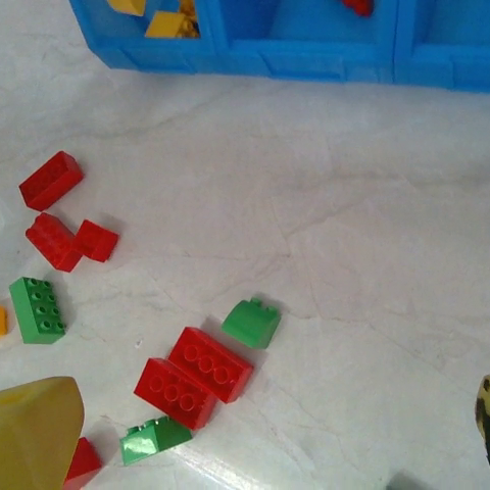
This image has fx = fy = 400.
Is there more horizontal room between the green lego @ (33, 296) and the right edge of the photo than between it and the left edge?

yes

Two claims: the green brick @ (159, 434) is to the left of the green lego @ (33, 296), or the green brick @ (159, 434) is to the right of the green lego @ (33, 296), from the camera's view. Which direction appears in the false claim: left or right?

left

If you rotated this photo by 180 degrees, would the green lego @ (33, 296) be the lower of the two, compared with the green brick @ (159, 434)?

yes

